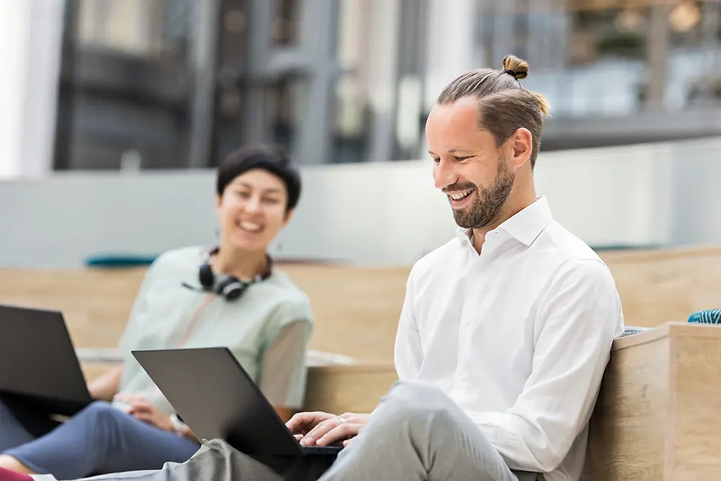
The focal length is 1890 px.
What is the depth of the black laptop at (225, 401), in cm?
305.1
